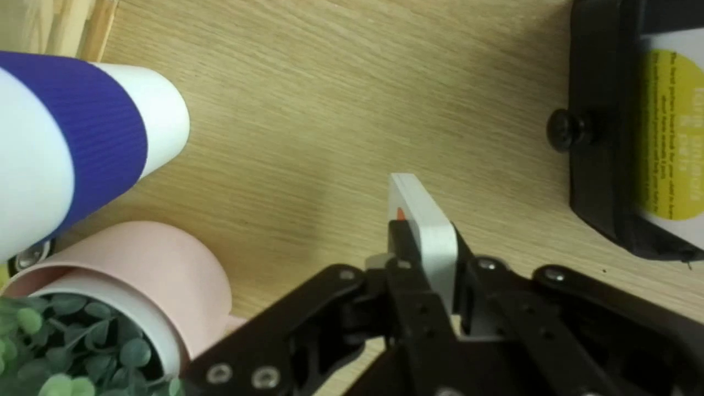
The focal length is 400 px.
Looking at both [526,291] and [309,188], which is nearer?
[526,291]

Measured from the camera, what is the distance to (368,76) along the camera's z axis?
25.2cm

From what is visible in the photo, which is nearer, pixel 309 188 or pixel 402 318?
pixel 402 318

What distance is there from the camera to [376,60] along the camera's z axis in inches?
9.78

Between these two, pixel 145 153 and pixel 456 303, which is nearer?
pixel 456 303

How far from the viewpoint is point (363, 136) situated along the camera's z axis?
0.872 ft

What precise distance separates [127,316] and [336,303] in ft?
0.54

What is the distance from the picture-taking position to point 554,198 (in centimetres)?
26.7

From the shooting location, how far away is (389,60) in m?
0.25

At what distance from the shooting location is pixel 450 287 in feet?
0.47

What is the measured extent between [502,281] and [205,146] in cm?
22.5

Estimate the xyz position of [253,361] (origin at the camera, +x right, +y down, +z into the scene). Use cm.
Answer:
(-2.1, 3.4, 8.6)

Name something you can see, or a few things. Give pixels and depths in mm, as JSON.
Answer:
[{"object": "pink mug", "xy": [184, 270], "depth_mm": 257}]

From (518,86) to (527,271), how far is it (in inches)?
5.06

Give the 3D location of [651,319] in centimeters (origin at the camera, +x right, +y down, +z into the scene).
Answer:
(7.4, 3.0, 10.0)

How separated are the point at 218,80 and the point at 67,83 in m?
0.10

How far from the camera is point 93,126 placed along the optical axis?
178 millimetres

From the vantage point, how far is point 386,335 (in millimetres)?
123
